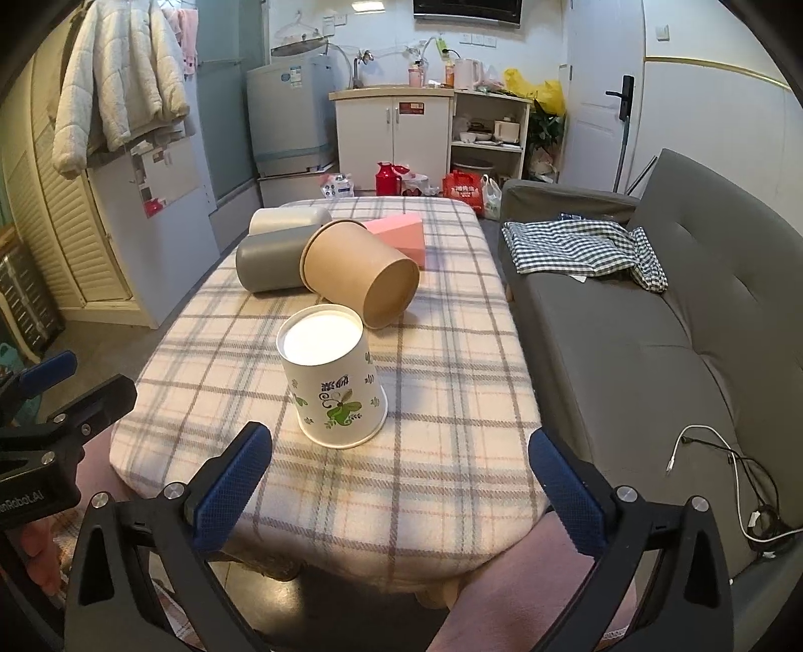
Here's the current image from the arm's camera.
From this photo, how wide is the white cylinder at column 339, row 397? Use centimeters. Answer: 5.4
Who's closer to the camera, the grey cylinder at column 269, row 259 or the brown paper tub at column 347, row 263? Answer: brown paper tub
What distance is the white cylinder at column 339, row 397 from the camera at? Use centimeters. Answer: 18.0
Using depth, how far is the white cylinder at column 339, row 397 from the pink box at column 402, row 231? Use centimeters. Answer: 22.8
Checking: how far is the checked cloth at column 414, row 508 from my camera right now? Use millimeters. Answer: 177
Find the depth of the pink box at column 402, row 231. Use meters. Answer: 0.341
